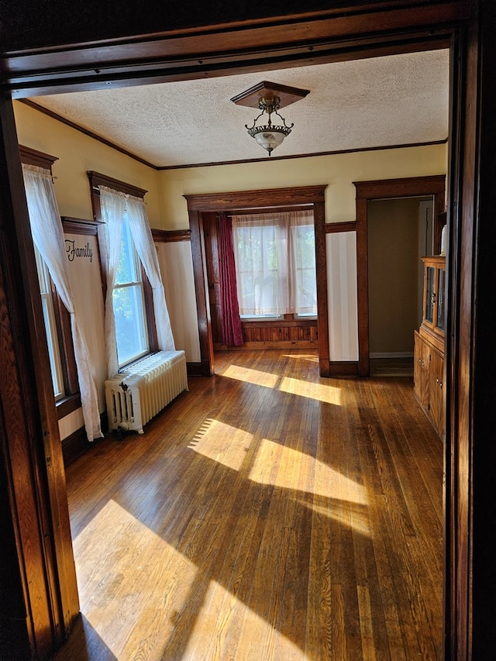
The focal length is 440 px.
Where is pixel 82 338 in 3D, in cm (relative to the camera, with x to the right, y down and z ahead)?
(-142, 7, 380)

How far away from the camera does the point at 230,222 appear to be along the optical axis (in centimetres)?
755

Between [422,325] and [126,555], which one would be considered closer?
[126,555]

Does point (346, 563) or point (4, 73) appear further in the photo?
point (346, 563)

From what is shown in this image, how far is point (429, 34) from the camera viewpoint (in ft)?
4.17

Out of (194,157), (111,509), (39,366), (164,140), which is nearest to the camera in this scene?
(39,366)

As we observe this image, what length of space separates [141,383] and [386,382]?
3.10 meters

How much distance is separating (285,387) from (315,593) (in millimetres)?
3585

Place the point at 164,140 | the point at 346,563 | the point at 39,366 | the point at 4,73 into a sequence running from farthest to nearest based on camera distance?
the point at 164,140, the point at 346,563, the point at 39,366, the point at 4,73

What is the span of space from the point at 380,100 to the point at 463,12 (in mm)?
2731

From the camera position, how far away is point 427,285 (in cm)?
441

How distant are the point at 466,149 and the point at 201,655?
212 cm

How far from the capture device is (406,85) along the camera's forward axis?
11.0 ft

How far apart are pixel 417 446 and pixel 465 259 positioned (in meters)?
2.86

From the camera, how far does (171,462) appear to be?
3.69m

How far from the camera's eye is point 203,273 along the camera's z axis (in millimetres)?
6105

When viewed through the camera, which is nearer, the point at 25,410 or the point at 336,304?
the point at 25,410

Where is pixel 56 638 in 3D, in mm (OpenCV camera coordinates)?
(-815, 1313, 1885)

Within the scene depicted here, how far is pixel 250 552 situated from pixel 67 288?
2455 mm

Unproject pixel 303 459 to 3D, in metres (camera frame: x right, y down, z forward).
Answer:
(0.46, 1.06, 3.63)

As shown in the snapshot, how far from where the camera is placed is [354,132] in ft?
15.3

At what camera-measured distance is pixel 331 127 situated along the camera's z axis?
14.5 ft

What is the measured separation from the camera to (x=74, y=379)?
3.84 metres
